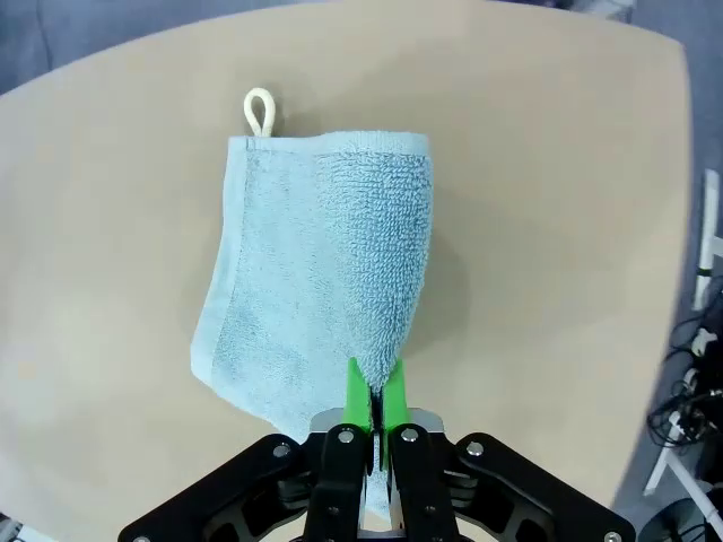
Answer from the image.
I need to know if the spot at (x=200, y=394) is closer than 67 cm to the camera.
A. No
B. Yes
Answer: B
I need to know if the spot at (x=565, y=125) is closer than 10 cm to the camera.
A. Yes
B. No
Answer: B
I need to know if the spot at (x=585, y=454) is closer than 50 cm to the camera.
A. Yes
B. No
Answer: A
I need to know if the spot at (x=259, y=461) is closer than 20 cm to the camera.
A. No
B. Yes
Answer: B
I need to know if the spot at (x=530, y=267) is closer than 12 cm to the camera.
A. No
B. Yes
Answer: A
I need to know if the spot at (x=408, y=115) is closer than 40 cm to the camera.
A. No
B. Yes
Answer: B
